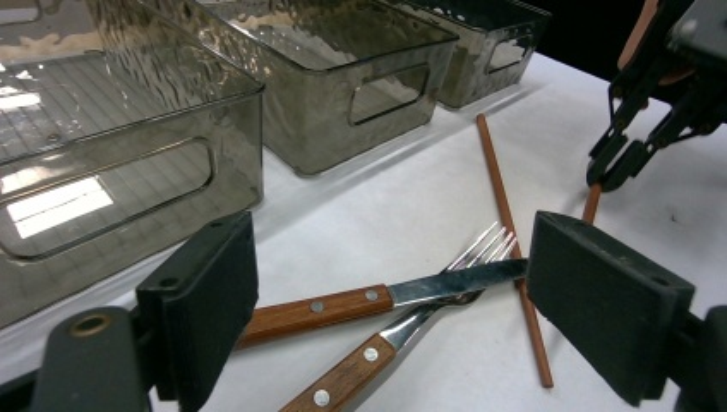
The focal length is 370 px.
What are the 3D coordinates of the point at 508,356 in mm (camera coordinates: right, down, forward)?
(71, 73, 180)

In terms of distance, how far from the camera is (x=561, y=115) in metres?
0.399

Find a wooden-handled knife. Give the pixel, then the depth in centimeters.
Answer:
(378,297), 18.2 centimeters

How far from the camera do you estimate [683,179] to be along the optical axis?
1.108ft

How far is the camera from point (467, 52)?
0.327 meters

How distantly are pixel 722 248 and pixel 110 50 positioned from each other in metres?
0.514

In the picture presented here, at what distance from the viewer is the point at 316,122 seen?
0.227 meters

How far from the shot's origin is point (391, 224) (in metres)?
0.235

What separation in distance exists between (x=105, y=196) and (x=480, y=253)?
0.652 feet

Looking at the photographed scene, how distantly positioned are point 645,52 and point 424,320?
0.220 metres

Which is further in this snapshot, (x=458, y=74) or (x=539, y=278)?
(x=458, y=74)

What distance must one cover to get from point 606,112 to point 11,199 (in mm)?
509

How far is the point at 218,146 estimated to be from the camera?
179 millimetres

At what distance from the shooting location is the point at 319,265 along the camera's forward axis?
203 millimetres

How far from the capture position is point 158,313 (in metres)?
0.063

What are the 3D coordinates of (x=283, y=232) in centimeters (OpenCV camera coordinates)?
(-4.6, 1.5, 21.6)

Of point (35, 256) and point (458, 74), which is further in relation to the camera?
point (458, 74)

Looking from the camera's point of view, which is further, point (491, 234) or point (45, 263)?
point (491, 234)
